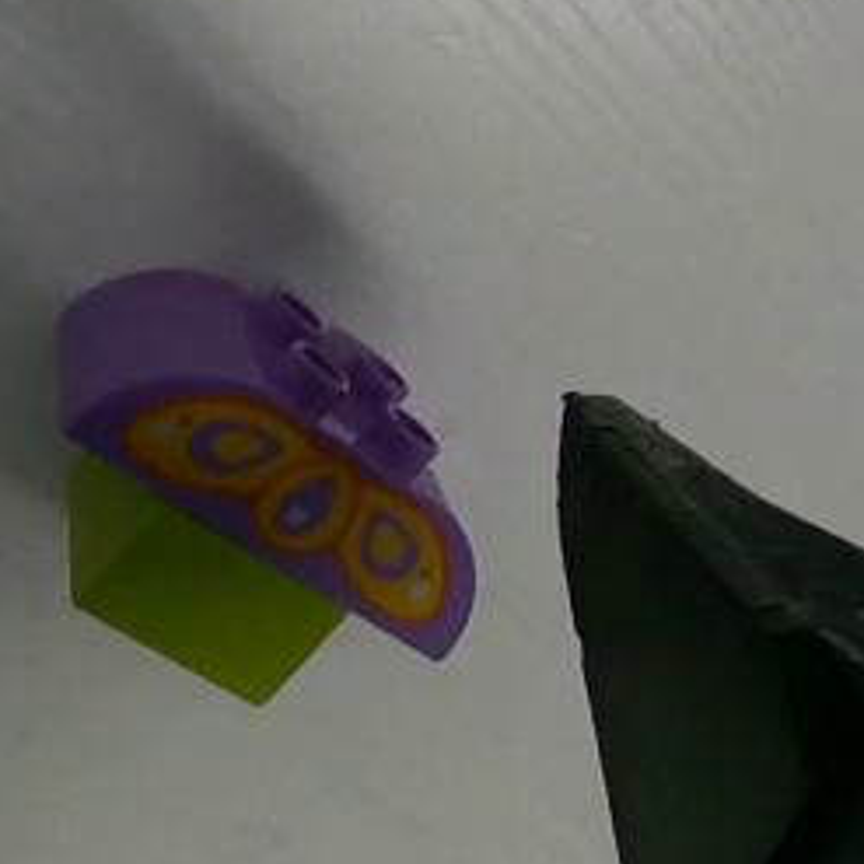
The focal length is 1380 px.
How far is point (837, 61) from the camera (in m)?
0.193
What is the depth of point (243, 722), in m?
0.225
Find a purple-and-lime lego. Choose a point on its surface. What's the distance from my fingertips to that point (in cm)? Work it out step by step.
Where the fingertips would meet: at (228, 423), depth ≈ 14.9 cm
Purple-and-lime lego: at (253, 414), depth ≈ 16.7 cm
Ahead = object depth - fingertip depth = 16.7 - 14.9 = 1.8 cm
Right of the fingertips ≈ 0.2 cm
Down from the fingertips ≈ 0.1 cm
Distance = sqrt(ahead^2 + right^2 + down^2) = sqrt(1.8^2 + 0.2^2 + 0.1^2) = 1.8 cm
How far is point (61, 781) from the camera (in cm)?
22.5
